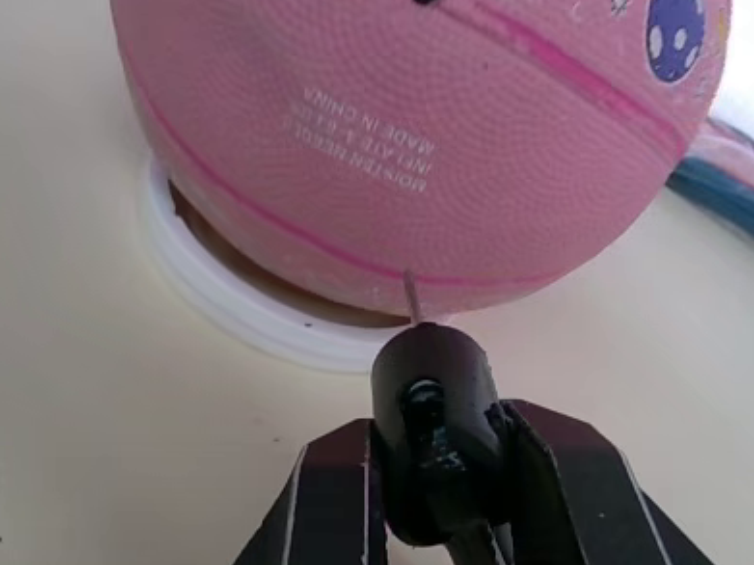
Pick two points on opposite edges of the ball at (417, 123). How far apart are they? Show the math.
Actual size ≈ 14.4 cm
Edges: (141, 123), (700, 123)
Size in the image = 700 − 141 = 559 px
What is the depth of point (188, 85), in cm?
17.0
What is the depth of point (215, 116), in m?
0.17
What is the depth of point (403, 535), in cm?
9.3
